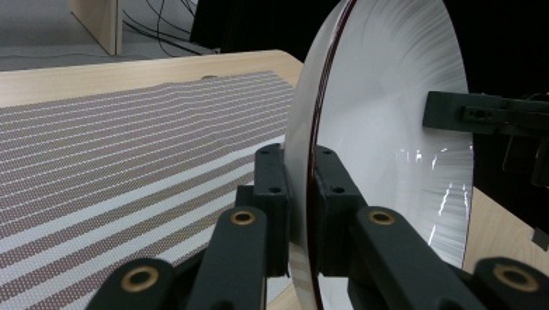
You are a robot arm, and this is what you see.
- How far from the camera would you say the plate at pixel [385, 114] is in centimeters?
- Approximately 18 cm.
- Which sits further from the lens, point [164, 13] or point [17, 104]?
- That would be point [164, 13].
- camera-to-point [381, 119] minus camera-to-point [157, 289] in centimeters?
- Around 13 cm deeper.
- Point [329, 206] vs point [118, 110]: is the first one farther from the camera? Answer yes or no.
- No.
